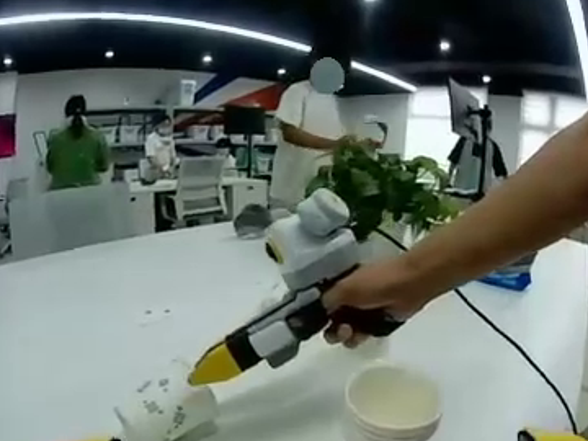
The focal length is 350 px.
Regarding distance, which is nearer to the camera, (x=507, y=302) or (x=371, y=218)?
(x=507, y=302)

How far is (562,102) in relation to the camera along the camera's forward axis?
13.107ft

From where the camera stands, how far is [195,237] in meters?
1.070

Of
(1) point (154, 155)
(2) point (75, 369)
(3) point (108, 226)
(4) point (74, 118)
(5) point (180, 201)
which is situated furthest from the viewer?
(1) point (154, 155)

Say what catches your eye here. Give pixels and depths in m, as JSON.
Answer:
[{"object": "white table", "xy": [33, 329], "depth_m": 0.448}, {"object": "single printed paper cup", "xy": [167, 410], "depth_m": 0.252}, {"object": "potted plant", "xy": [384, 190], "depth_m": 0.802}]

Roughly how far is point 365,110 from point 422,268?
646.3 cm

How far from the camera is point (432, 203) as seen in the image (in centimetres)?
79.7

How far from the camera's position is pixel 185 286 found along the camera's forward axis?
2.172 ft

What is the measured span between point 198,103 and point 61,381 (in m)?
6.182

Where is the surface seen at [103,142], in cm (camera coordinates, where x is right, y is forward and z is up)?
(-138.0, 221.0, 61.4)

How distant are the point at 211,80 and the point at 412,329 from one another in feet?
20.635

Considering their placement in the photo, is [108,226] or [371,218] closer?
[371,218]

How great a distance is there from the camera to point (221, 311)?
1.838 ft

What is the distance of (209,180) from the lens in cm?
314.2

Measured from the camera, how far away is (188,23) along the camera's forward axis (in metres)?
3.457

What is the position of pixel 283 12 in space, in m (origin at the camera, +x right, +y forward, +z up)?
(-0.174, 3.713, 2.595)

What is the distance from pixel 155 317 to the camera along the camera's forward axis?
0.524 meters

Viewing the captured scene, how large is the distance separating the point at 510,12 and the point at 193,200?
3888mm
